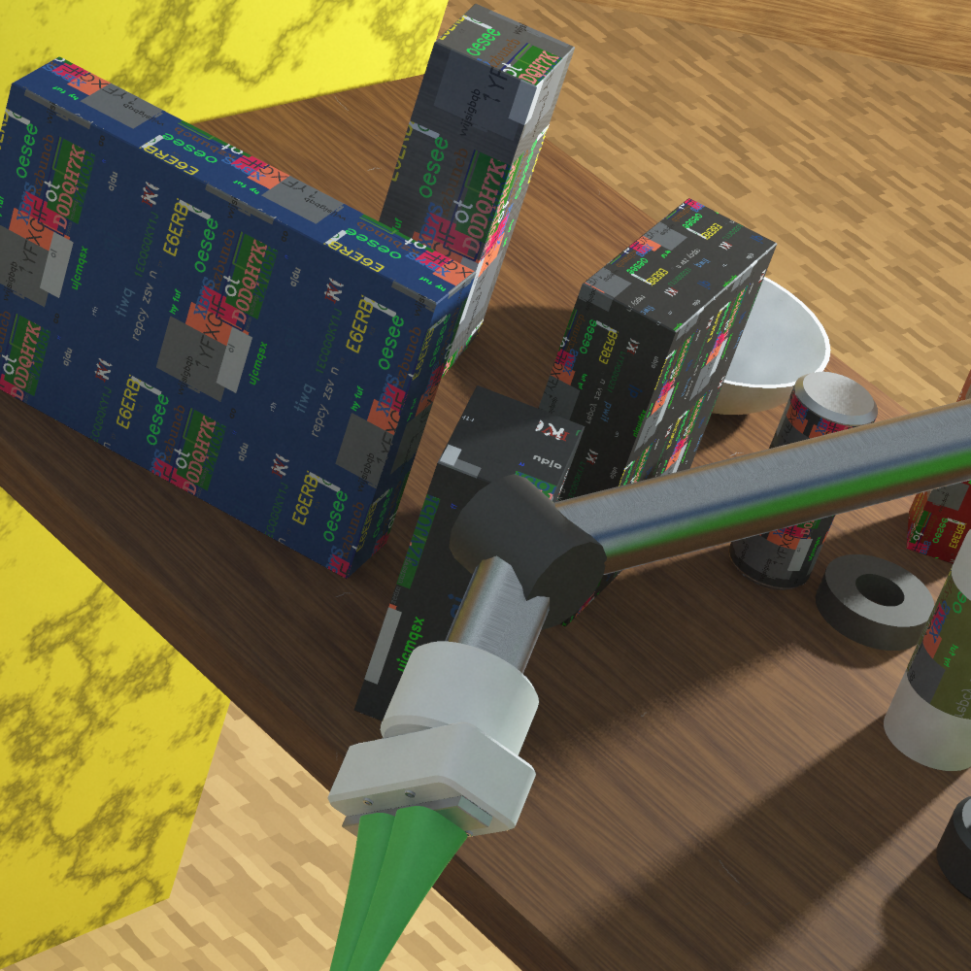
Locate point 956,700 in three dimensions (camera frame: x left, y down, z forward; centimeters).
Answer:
(-27.3, 12.4, 198.7)

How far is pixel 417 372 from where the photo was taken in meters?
1.93

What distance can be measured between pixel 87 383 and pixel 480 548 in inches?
18.08

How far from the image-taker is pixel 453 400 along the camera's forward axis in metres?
2.19

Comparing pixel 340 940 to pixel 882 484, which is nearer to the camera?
pixel 340 940

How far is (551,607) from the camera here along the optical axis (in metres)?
1.64

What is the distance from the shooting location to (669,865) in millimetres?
1872

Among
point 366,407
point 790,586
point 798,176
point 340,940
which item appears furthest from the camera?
point 798,176

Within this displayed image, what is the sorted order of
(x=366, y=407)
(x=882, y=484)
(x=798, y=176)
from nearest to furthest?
1. (x=882, y=484)
2. (x=366, y=407)
3. (x=798, y=176)

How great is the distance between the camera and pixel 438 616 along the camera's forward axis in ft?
6.09

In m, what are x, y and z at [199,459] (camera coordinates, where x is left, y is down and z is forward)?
(0.168, -0.015, 2.013)

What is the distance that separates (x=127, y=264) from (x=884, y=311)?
2.46m

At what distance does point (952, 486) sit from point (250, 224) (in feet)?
1.68

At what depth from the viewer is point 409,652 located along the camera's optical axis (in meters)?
1.87

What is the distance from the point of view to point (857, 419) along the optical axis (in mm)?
2050

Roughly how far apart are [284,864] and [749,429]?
1.03 meters

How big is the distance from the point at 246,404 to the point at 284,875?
1228mm

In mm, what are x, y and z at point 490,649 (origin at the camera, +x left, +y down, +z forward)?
(-2, 77, 1609)

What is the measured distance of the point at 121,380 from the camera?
79.30 inches

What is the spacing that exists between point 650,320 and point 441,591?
0.653 feet

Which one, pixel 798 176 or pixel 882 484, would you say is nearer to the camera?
pixel 882 484

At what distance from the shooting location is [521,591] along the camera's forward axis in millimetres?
1624
